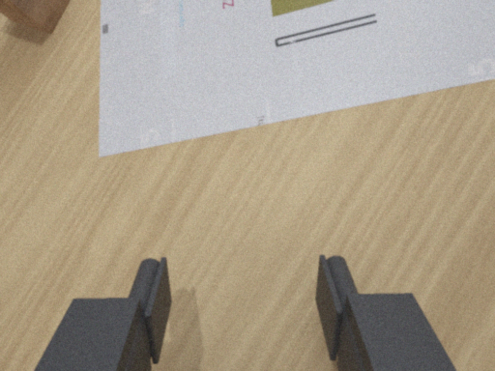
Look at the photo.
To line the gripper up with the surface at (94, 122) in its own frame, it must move 0.030 meters up.
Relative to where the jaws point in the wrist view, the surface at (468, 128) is 0.042 meters up.
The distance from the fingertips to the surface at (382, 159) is 0.064 meters.
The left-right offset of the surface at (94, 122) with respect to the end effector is 0.067 meters to the left.
